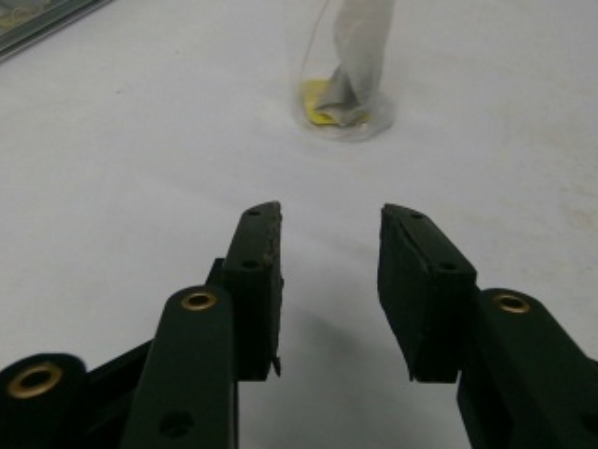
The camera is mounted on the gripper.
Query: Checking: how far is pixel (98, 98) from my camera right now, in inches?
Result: 7.7 in.
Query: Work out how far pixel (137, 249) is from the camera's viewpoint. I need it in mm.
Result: 141 mm.
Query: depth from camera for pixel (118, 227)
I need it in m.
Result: 0.147 m.
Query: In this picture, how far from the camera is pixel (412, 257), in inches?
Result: 3.0 in.
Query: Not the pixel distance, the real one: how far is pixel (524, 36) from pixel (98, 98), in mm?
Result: 237 mm.
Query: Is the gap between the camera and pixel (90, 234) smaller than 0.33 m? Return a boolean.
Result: True
